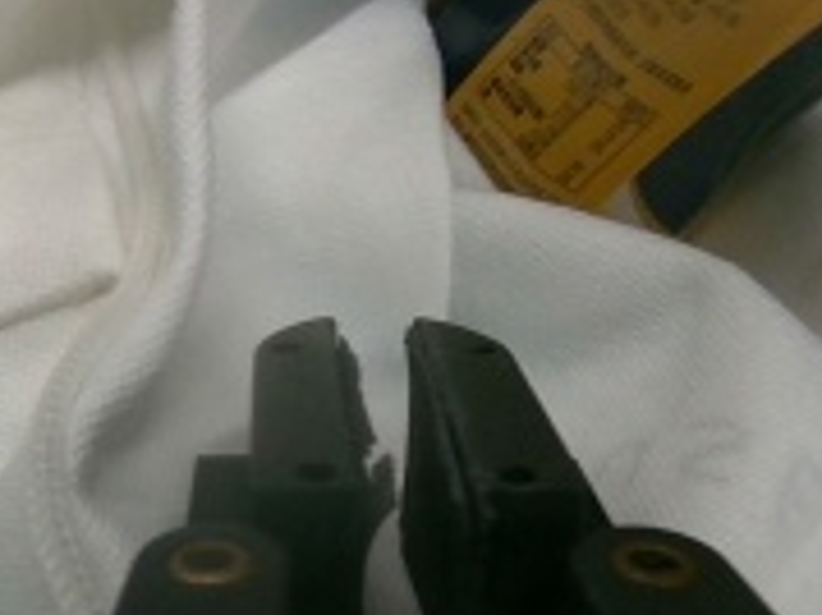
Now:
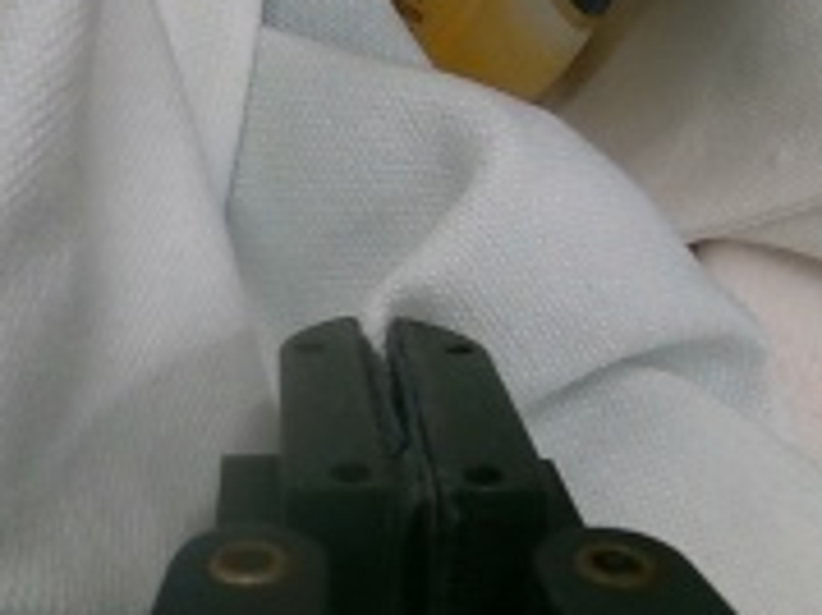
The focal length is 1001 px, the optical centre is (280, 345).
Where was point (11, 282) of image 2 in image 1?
hidden
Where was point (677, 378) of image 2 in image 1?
hidden
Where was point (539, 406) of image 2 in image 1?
out of view
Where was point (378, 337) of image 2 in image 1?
moved
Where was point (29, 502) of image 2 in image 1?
out of view
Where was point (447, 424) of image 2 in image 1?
on the gripper
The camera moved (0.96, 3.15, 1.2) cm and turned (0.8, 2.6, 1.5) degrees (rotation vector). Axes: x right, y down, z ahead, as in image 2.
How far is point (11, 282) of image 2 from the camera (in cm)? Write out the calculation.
Match in image 1: hidden, so can't triangulate
Estimated depth ~ 8.6 cm
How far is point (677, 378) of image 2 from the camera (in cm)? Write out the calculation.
Match in image 1: hidden, so can't triangulate
Estimated depth ~ 10.9 cm
